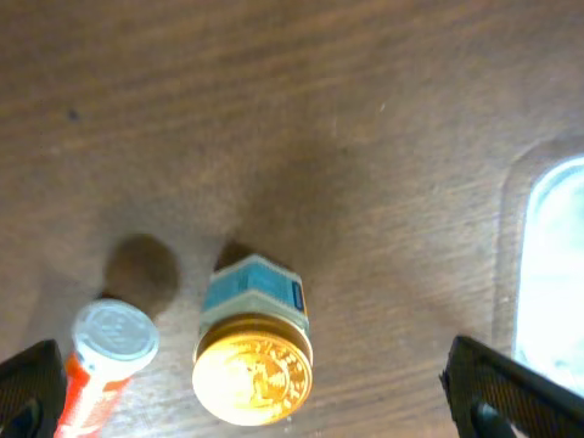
What's the range from the camera to the spot at pixel 263,41?
[A] 10 in
[B] 6 in
B
Say how far the spot at pixel 298,125 is from the spot at pixel 228,287.
[A] 3 in
[B] 2 in
[C] 4 in
[D] 1 in
A
closer to camera: the spot at pixel 157,368 or the spot at pixel 102,83?
[A] the spot at pixel 157,368
[B] the spot at pixel 102,83
B
Compute the depth of the spot at pixel 579,108 in camera coordinates.
[A] 6 in
[B] 3 in
A
Camera distance of the spot at pixel 228,287?
6 in
Please estimate how far the spot at pixel 263,41 lies from the spot at pixel 523,18.
[A] 2 in
[B] 4 in
[C] 1 in
B
Depth reading at the spot at pixel 298,125?
[A] 3 in
[B] 6 in
B
